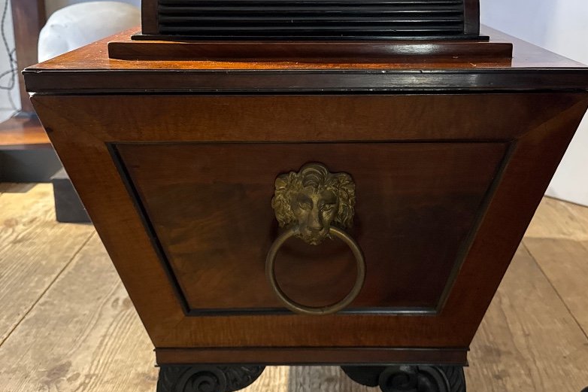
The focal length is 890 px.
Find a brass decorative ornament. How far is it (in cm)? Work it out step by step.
Pixel: (314, 223)
Opposite edges: (312, 163), (317, 313)
Apparent size = √((317 − 312)² + (313 − 163)²) = 150 px
Real size ≈ 15.9 cm
Distance from the camera = focal length × real size ÷ apparent size = 890 × 15.9 ÷ 150 = 94.3 cm
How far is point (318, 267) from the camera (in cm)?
98.8
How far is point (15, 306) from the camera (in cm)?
147.6
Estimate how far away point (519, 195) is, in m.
0.950
